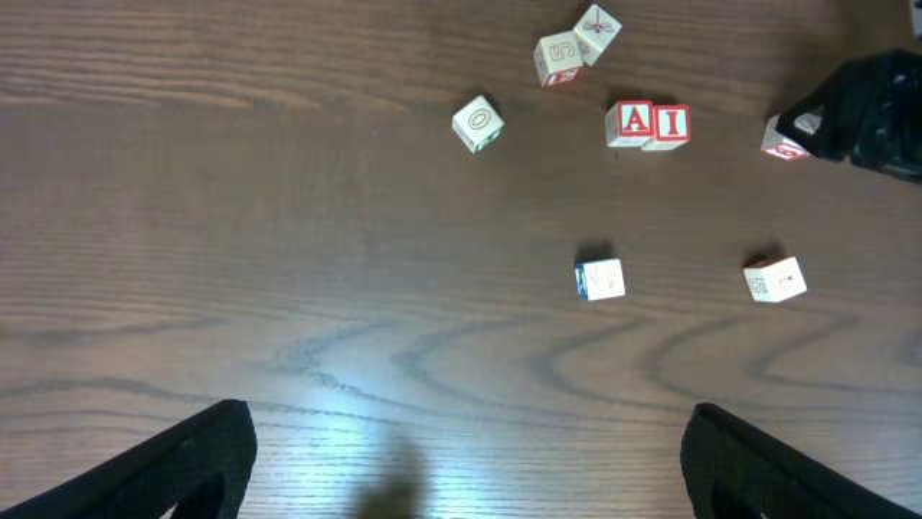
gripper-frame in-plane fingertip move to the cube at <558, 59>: right by 3.0 inches; up by 2.0 inches
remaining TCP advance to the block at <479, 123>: 12.4 inches
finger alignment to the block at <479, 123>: right by 0.5 inches; up by 0.2 inches
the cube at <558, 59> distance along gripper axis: 13.4 inches
